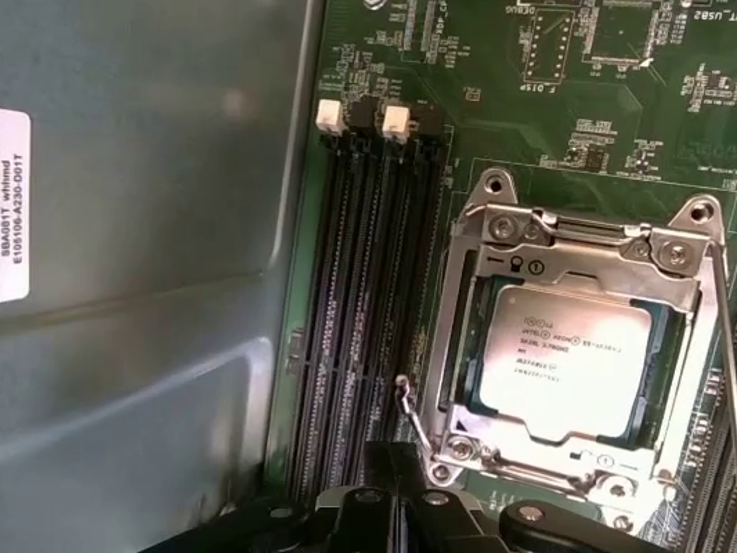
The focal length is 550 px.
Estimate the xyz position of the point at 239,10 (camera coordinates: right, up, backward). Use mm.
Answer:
(-32, 67, -138)

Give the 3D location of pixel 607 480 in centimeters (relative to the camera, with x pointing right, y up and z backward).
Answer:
(7.0, -6.0, -16.0)

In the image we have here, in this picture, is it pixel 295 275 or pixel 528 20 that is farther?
pixel 295 275

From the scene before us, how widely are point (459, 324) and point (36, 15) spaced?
12.9 cm

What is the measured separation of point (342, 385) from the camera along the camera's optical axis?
0.183m

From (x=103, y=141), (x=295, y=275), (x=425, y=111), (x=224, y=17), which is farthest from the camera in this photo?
(x=295, y=275)

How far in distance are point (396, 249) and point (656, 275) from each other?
0.240ft

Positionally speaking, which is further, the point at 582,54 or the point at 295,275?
the point at 295,275

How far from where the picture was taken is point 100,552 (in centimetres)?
12.6

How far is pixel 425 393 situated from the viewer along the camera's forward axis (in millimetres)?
176

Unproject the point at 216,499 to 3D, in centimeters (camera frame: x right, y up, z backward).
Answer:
(-5.1, -7.5, -17.8)

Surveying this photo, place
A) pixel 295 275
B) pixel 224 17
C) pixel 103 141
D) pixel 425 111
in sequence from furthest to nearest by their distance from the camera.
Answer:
1. pixel 295 275
2. pixel 425 111
3. pixel 224 17
4. pixel 103 141

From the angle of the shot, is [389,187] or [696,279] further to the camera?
[389,187]

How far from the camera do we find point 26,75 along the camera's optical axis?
0.272ft

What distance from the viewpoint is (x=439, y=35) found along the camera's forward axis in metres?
0.166

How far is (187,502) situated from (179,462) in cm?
1.7

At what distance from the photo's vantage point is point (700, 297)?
0.151 m

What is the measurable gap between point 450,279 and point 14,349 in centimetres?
11.7

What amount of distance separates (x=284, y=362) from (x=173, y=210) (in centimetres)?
8.0

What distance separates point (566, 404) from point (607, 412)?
1.1cm

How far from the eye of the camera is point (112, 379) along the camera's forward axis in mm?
115

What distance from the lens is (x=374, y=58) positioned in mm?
172

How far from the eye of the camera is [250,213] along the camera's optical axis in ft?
0.526
